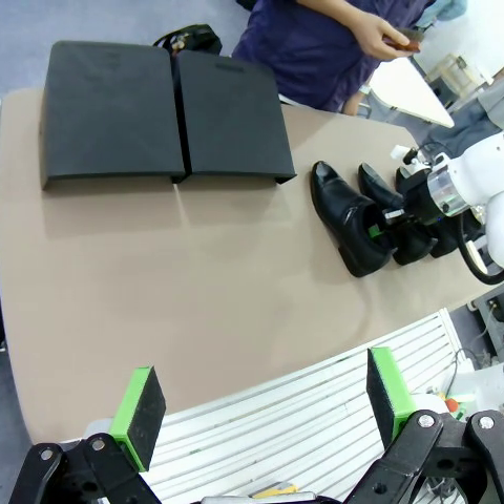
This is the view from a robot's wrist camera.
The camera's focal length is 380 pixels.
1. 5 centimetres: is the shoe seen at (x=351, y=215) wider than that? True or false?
true
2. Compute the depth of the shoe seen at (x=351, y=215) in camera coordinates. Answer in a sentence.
From where the picture was taken, the shoe seen at (x=351, y=215) is about 72.2 centimetres away.
